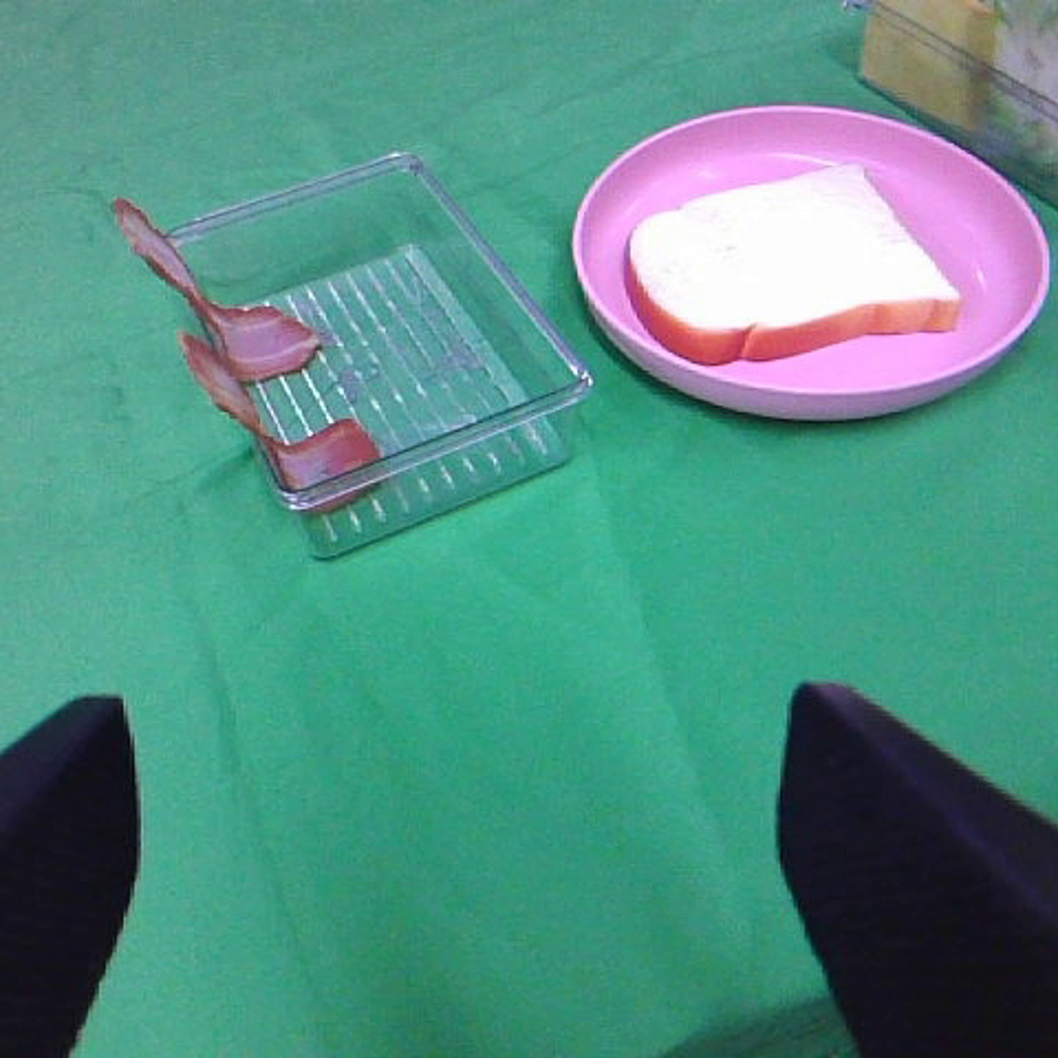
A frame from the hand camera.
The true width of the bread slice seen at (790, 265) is 13.3 cm.
